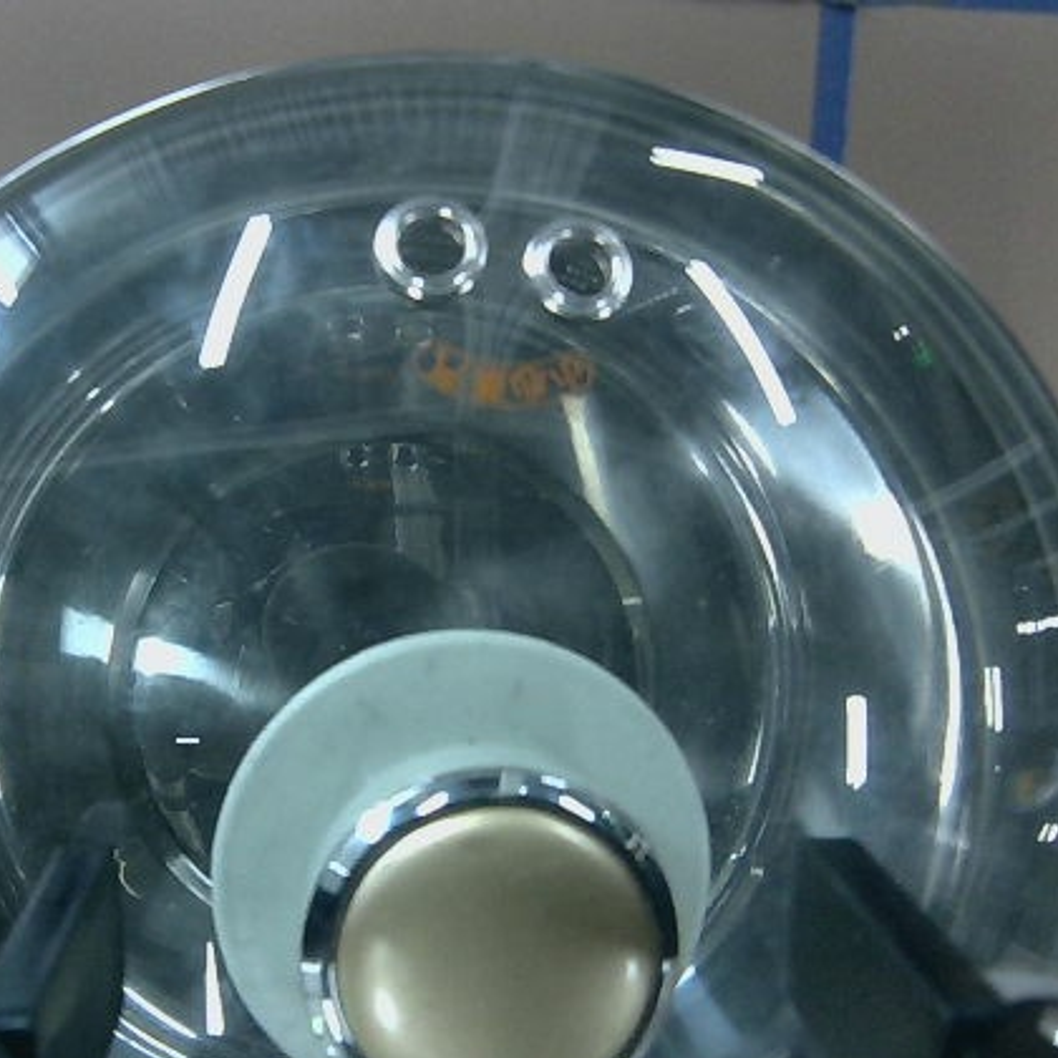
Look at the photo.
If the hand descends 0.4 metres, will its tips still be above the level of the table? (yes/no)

no

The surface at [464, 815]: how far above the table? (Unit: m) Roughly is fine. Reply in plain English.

Relative to the table, the height of the surface at [464, 815] is 0.19 metres.

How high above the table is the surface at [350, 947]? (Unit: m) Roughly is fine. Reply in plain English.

Relative to the table, the height of the surface at [350, 947] is 0.20 metres.

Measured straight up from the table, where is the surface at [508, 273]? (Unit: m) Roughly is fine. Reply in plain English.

The surface at [508, 273] is 0.17 metres above the table.

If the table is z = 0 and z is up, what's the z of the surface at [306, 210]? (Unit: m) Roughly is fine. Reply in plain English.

The surface at [306, 210] is 0.16 metres above the table.

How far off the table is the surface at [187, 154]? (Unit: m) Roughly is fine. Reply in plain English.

Relative to the table, the height of the surface at [187, 154] is 0.14 metres.

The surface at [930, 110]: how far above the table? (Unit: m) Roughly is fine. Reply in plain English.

Measured up from the table, the surface at [930, 110] is at 0.00 metres.

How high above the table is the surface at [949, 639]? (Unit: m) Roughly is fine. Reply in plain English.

Relative to the table, the height of the surface at [949, 639] is 0.14 metres.

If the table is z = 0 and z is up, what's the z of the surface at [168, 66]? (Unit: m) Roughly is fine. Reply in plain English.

Relative to the table, the height of the surface at [168, 66] is 0.00 metres.

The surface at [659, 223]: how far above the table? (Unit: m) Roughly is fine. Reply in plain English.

Measured up from the table, the surface at [659, 223] is at 0.16 metres.

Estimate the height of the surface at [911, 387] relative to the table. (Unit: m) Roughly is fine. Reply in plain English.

Measured up from the table, the surface at [911, 387] is at 0.14 metres.

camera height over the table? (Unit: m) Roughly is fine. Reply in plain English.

The lens's height over the table is 0.32 metres.

